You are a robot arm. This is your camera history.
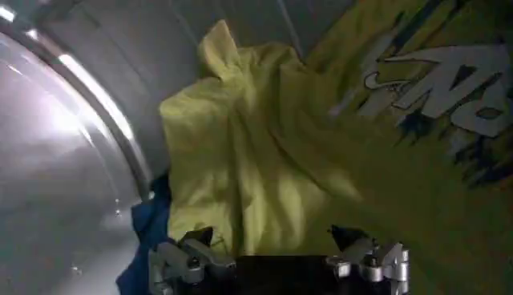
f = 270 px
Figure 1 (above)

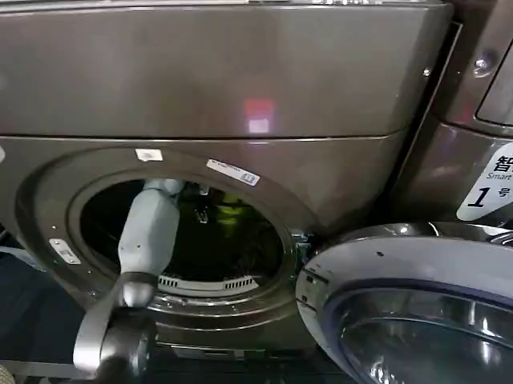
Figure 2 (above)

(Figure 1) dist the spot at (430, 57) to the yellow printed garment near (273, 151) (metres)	0.235
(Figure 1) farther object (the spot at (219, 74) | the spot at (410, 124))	spot at (219, 74)
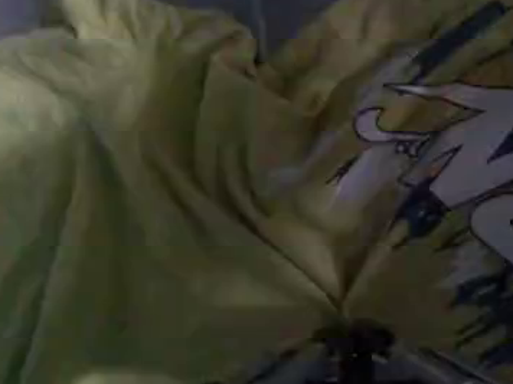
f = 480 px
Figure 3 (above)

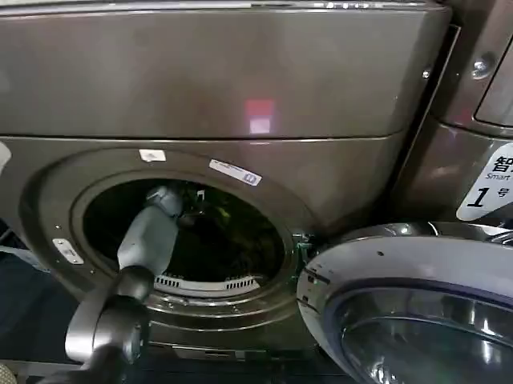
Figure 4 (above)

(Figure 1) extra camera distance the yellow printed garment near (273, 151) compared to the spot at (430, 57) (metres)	0.096
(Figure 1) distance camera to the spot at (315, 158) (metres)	0.374
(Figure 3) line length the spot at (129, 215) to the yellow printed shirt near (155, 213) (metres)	0.019
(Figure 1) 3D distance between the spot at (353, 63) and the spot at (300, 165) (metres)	0.156
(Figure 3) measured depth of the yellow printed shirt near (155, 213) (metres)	0.307
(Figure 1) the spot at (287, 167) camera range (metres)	0.398
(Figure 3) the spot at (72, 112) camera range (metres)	0.347
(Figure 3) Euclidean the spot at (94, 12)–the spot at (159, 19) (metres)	0.049
